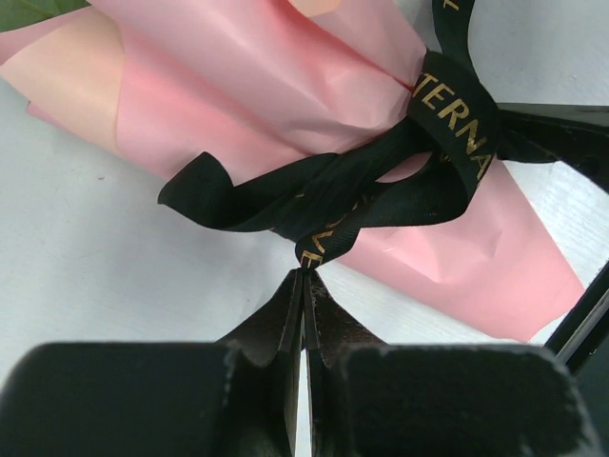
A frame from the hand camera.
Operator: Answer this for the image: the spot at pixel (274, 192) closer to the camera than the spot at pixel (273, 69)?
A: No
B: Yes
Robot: A
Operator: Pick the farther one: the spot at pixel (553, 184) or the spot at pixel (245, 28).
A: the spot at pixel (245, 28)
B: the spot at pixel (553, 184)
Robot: B
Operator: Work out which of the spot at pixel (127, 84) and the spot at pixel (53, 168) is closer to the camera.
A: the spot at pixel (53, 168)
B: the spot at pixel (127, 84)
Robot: B
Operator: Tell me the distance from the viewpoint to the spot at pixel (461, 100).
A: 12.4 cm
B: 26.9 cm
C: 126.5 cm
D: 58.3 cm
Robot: A
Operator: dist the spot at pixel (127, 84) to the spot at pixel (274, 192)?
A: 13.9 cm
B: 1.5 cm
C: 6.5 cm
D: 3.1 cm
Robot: C
